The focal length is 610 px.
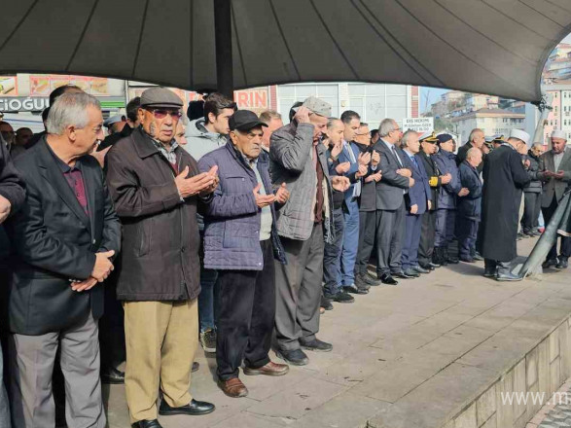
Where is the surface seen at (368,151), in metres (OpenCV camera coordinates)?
(0.90, -0.68, 6.59)

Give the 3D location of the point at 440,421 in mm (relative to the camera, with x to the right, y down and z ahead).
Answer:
(826, 1110, 3205)

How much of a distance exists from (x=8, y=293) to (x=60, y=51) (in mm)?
3515

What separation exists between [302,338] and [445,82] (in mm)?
2998

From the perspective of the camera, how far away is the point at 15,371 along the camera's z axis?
9.51 feet

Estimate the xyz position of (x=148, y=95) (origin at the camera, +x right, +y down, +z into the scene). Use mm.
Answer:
(-724, -627, 3301)

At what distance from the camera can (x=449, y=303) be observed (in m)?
6.11

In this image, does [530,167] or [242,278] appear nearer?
[242,278]

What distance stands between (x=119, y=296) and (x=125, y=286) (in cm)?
6

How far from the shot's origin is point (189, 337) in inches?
138

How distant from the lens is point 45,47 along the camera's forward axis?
5.61 meters

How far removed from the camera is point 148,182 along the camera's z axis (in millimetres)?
3279

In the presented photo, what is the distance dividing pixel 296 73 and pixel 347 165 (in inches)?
48.7

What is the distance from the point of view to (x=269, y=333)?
409 centimetres

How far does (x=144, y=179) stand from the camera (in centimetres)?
327

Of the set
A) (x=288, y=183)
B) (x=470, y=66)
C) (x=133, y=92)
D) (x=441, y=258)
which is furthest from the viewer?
(x=133, y=92)

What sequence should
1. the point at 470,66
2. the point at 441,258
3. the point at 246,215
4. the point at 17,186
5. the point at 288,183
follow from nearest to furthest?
the point at 17,186
the point at 246,215
the point at 288,183
the point at 470,66
the point at 441,258

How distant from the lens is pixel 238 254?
12.3ft

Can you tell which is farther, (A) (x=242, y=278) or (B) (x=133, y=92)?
(B) (x=133, y=92)

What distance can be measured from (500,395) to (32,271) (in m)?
2.91

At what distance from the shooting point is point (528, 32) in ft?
17.2

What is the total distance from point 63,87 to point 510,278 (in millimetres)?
5536

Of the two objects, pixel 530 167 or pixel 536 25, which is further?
pixel 530 167
